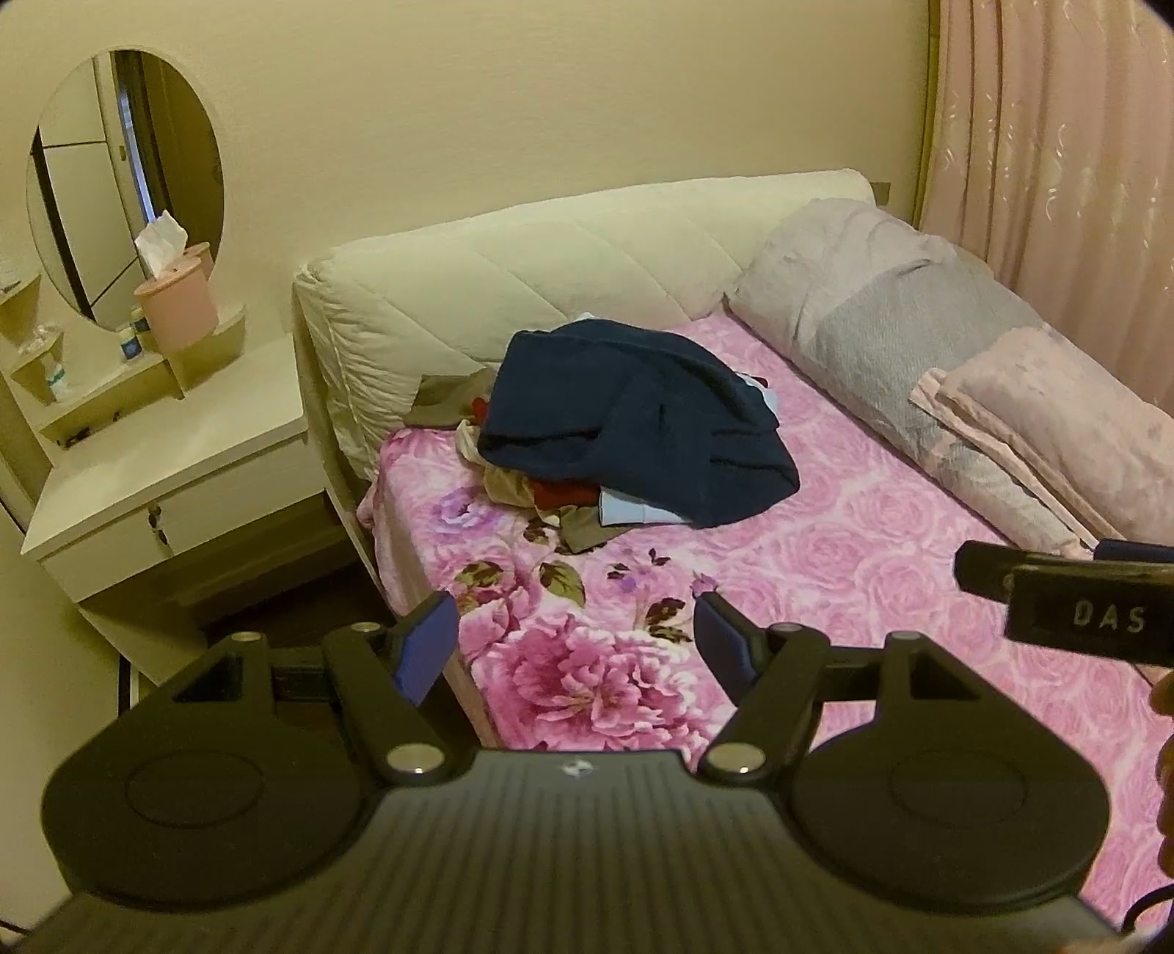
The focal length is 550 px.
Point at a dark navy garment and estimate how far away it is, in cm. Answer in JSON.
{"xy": [639, 417], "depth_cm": 71.5}
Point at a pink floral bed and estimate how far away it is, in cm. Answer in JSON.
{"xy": [844, 558], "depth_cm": 64.8}
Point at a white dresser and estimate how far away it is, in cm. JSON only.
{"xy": [169, 469], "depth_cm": 66.6}
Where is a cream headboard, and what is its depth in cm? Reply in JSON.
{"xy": [558, 271], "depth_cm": 95.3}
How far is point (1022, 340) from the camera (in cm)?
73.8
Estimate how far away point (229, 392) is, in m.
0.811
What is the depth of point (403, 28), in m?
0.700
